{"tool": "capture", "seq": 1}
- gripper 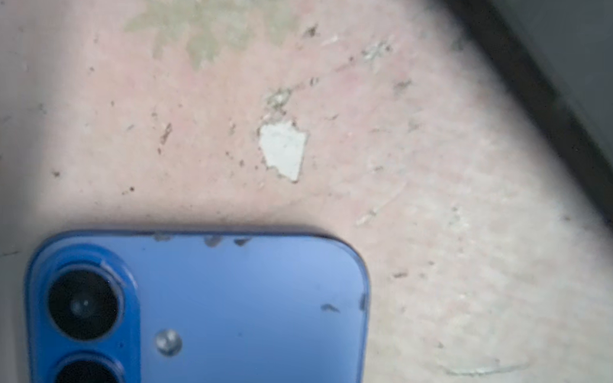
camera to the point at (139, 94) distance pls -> 8.3 cm
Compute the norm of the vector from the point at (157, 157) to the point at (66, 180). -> 2.2 cm
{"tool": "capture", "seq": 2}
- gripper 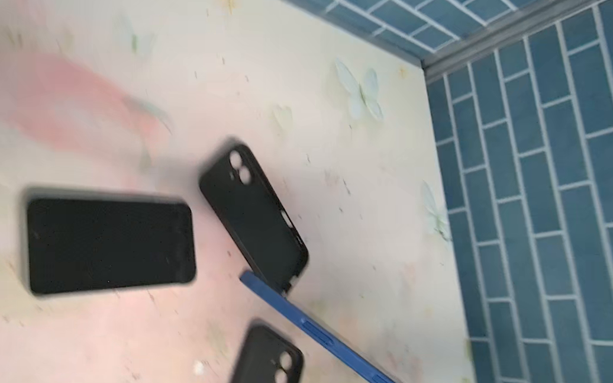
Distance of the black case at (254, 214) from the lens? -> 41.8 cm
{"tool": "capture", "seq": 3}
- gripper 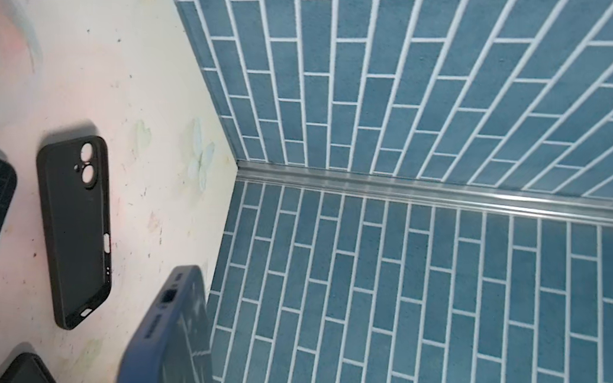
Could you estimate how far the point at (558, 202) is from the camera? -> 82.8 cm
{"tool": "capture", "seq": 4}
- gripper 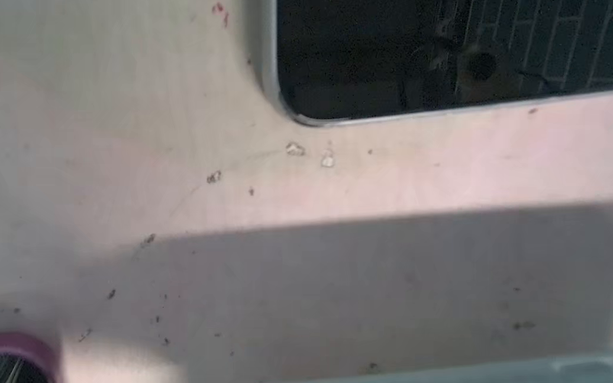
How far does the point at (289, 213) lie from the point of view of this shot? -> 10.7 cm
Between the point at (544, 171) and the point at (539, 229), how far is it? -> 1.6 cm
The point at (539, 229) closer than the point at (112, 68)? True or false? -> false
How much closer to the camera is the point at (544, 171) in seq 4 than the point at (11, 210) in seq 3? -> 9.8 cm
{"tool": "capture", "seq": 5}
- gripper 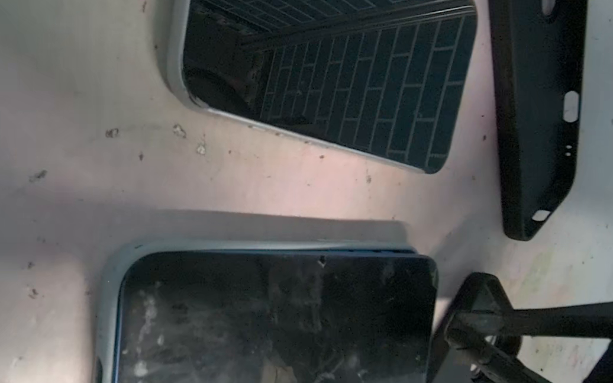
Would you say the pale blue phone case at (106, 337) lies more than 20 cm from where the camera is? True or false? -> false
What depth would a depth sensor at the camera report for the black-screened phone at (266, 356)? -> 13.1 cm
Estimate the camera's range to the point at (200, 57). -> 11.0 cm
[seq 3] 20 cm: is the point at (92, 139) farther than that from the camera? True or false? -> true
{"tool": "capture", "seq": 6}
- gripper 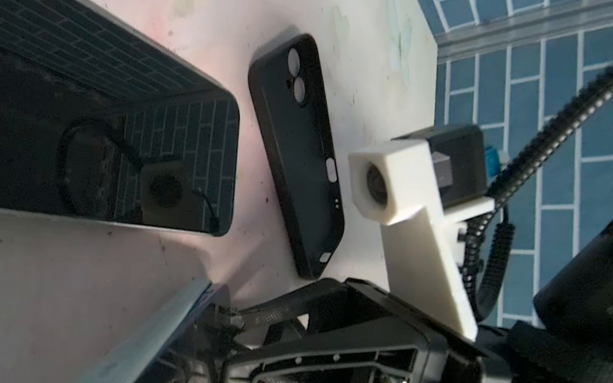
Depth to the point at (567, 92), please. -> 73.8 cm
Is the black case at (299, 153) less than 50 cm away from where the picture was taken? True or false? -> true
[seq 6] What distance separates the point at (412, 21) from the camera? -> 59.8 cm
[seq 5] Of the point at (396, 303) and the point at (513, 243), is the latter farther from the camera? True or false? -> true
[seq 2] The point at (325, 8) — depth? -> 65.1 cm
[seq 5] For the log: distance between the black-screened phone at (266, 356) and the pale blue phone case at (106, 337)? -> 5.5 cm
